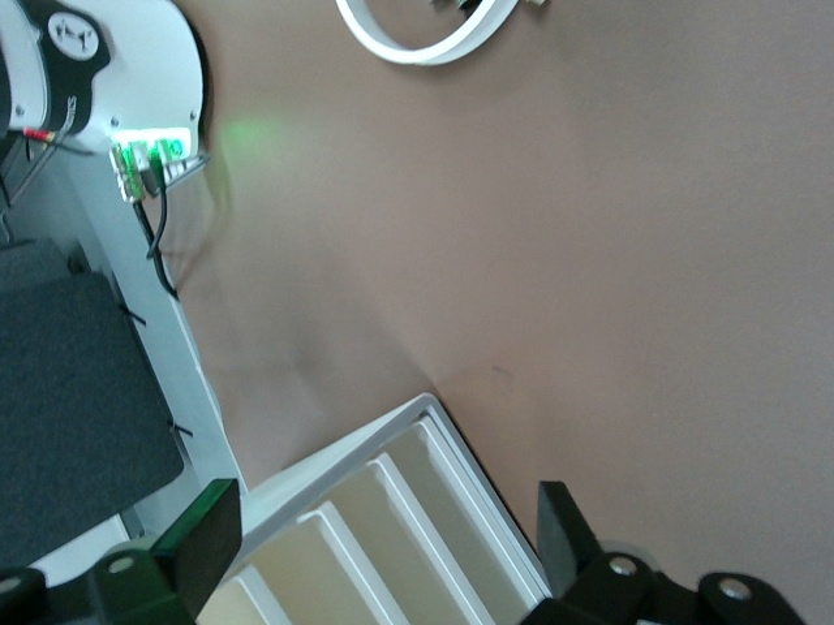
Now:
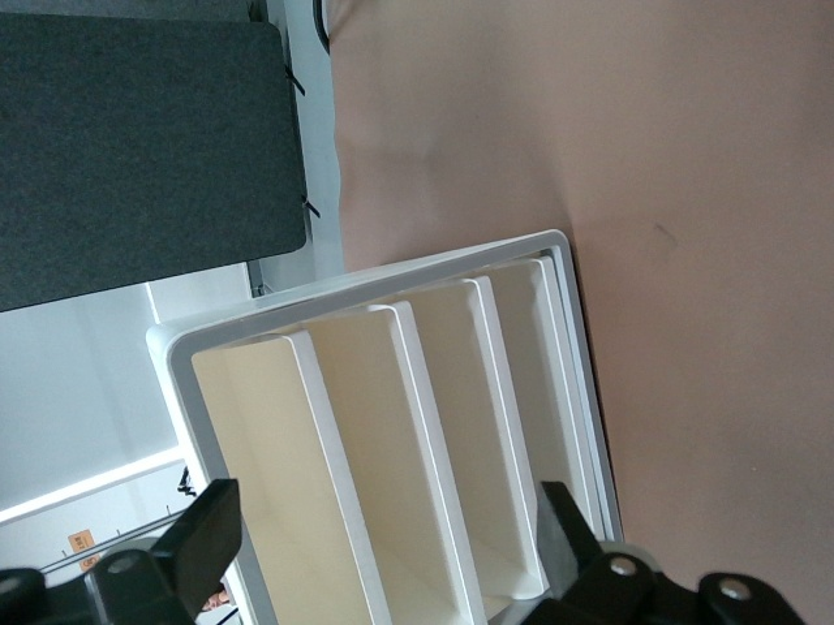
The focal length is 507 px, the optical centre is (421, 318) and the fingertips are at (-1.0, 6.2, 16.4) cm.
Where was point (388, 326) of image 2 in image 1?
[319, 529]
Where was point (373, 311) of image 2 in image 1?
[302, 522]
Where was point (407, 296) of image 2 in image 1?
[326, 496]
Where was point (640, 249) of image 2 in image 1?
[490, 387]
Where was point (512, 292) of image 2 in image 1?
[409, 455]
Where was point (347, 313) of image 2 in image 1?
[280, 533]
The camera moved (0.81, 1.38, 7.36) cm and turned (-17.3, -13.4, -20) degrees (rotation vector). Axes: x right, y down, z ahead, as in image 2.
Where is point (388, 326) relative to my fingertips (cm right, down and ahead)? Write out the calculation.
Match in image 1: (319, 529)
Lens distortion: small, but the parallax is too slight for a reliable depth
Estimated depth ≈ 32.4 cm
Right of the camera = (x - centre x) × depth / focal length = (388 - 421) × 32.4 / 507 = -2.1 cm
Down from the camera = (y - centre y) × depth / focal length = (326 - 318) × 32.4 / 507 = 0.5 cm
From the fingertips = (right, down, depth) - fingertips = (-2.1, 0.5, 32.4) - (-1.0, 6.2, 16.4) = (-1.1, -5.7, 16.0) cm
Between the fingers? no
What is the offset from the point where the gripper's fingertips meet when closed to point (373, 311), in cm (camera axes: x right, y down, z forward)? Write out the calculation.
Match in image 1: (302, 522)
Lens distortion: small, but the parallax is too slight for a reliable depth
Estimated depth ≈ 31.7 cm
Right of the camera = (x - centre x) × depth / focal length = (373 - 421) × 31.7 / 507 = -3.0 cm
Down from the camera = (y - centre y) × depth / focal length = (311 - 318) × 31.7 / 507 = -0.4 cm
From the fingertips = (right, down, depth) - fingertips = (-3.0, -0.4, 31.7) - (-1.0, 6.2, 16.4) = (-2.0, -6.6, 15.3) cm
Between the fingers? no
